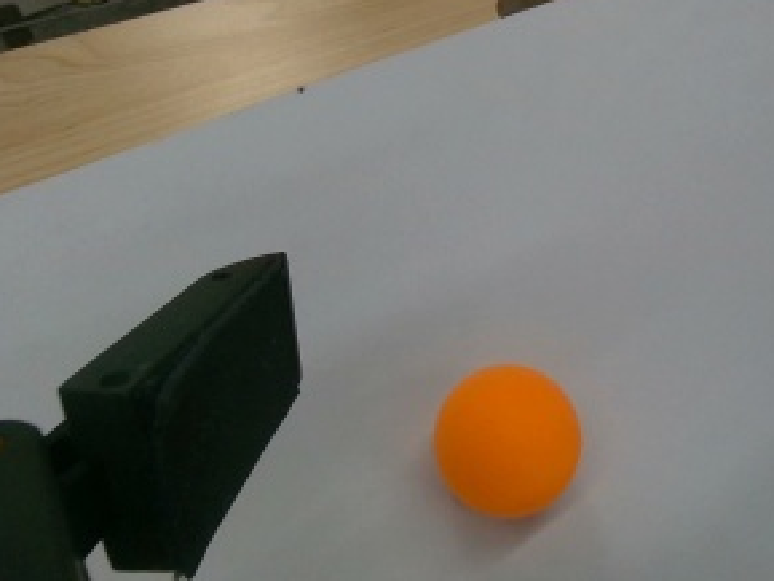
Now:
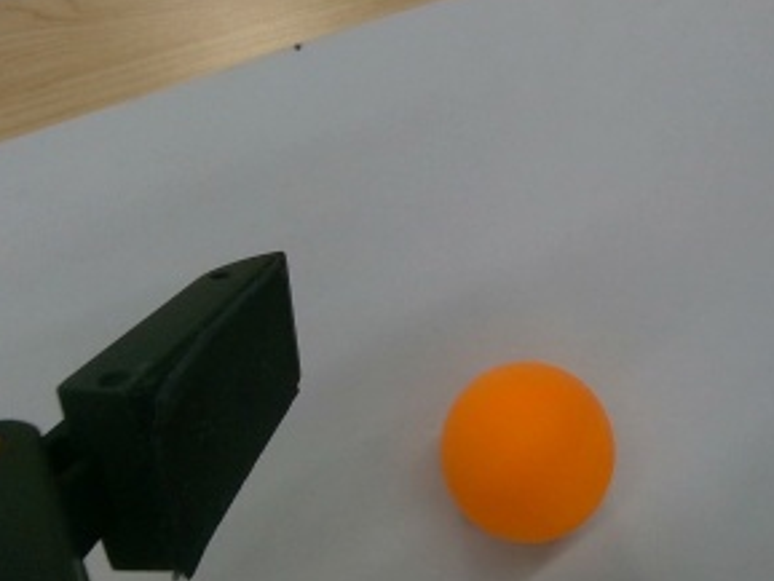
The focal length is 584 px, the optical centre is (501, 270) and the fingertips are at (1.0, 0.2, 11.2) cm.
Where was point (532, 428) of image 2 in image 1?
[511, 421]
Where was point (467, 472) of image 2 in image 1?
[456, 461]
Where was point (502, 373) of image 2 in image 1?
[484, 375]
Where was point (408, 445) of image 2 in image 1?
[403, 443]
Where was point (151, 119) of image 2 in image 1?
[172, 157]
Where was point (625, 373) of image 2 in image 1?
[596, 375]
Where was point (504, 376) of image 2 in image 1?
[486, 377]
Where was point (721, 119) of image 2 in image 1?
[688, 143]
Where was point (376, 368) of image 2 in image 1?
[372, 373]
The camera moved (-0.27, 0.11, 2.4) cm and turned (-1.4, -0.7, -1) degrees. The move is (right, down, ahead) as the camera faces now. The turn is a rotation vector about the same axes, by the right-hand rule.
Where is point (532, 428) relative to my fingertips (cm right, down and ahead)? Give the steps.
In image 1: (511, 421)
Lens distortion: small
Corrected for the turn = (511, 421) rotated by (1.4, 0.7, 1) degrees = (516, 406)
Shift in y = 406 - 428 = -22 px
Pixels from centre = 406 - 270 = 136 px
Depth = (focal length * move down - pixels from centre * move ahead) / shift = (584 * 0.11 - 136 * 2.4) / (-22) = (64.24 - 326.4) / (-22) = -262.16 / (-22) = 11.9 cm
Right of the camera = (x - centre x) * depth / focal length = (532 - 501) * 11.9 / 584 = 0.6 cm
Down from the camera = (y - centre y) * depth / focal length = (428 - 270) * 11.9 / 584 = 3.2 cm
Offset = (right, down, depth) - fingertips = (0.6, 3.2, 11.9) - (1.0, 0.2, 11.2) = (-0.4, 3.0, 0.7) cm
If I closed now, would that point be between the fingertips? no
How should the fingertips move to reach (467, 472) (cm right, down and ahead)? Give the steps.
In image 1: (456, 461)
Lens distortion: small
Corrected for the turn = (456, 461) rotated by (1.4, 0.7, 1) degrees = (460, 444)
Shift in y = 444 - 472 = -28 px
Pixels from centre = 444 - 270 = 174 px
Depth = (focal length * move down - pixels from centre * move ahead) / shift = (584 * 0.11 - 174 * 2.4) / (-28) = (64.24 - 417.6) / (-28) = -353.36 / (-28) = 12.6 cm
Right of the camera = (x - centre x) * depth / focal length = (467 - 501) * 12.6 / 584 = -0.7 cm
Down from the camera = (y - centre y) * depth / focal length = (472 - 270) * 12.6 / 584 = 4.4 cm
Offset = (right, down, depth) - fingertips = (-0.7, 4.4, 12.6) - (1.0, 0.2, 11.2) = (-1.7, 4.2, 1.4) cm
If I closed now, would that point be between the fingertips? no
